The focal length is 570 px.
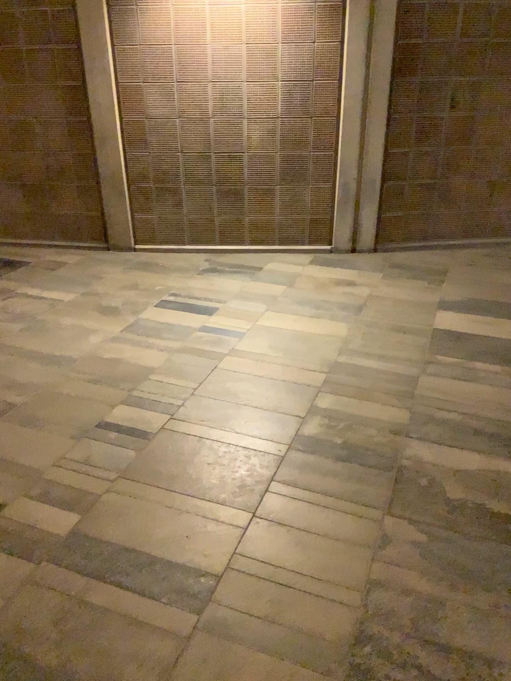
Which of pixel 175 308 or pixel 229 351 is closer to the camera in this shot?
pixel 229 351

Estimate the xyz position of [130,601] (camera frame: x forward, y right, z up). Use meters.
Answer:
(1.79, -0.39, -0.85)

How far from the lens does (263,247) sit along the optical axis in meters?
4.79

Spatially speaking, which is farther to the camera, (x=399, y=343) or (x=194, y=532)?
(x=399, y=343)

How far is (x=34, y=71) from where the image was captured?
170 inches

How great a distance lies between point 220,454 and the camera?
8.03 feet

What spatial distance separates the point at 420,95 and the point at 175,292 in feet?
7.81

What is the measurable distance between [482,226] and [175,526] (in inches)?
152

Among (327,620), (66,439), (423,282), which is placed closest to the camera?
(327,620)

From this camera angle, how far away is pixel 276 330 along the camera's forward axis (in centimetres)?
351

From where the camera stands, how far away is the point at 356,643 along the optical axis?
5.43 ft

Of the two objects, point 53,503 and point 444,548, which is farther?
point 53,503

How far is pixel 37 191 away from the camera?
4.74 metres

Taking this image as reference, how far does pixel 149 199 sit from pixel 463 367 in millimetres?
2883

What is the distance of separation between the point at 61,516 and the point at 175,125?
3235mm

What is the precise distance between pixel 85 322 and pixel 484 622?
2.80m

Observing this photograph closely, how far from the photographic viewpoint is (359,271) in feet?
14.4

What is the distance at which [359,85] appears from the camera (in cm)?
420

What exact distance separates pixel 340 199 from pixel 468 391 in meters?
2.23

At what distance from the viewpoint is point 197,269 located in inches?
176

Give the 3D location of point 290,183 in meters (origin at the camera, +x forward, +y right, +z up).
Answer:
(4.57, 0.29, 1.21)

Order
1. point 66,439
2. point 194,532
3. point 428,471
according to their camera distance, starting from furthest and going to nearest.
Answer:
point 66,439
point 428,471
point 194,532

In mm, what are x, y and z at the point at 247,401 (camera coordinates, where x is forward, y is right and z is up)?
(2809, -34, -341)
